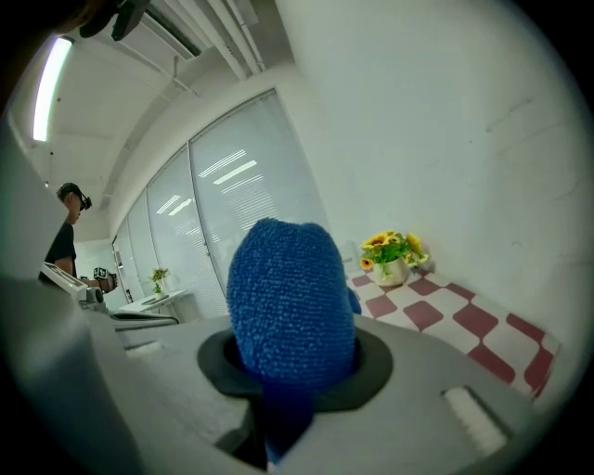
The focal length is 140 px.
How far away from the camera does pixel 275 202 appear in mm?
1009

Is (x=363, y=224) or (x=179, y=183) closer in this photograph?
(x=363, y=224)

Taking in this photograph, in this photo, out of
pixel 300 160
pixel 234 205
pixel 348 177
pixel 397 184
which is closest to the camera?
pixel 397 184

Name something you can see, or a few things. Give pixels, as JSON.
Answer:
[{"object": "cloth", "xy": [290, 297]}]

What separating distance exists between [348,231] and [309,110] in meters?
0.98

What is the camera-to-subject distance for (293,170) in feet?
3.17

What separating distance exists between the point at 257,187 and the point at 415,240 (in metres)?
1.03

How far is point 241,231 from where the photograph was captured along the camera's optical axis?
108.0 centimetres

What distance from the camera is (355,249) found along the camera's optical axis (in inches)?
34.51

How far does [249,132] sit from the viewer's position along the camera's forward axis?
1.02 meters

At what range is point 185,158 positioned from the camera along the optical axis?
1.16 meters

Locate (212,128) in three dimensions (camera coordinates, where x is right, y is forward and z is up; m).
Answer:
(-0.882, 1.088, 1.111)

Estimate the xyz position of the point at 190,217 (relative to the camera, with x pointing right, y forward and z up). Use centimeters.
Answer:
(-106.1, 118.0, 18.9)

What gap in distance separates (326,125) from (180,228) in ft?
5.45

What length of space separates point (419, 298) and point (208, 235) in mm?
1438

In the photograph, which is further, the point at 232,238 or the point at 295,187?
the point at 232,238

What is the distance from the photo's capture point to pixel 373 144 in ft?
1.50

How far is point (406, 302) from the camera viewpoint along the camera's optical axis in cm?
26.8
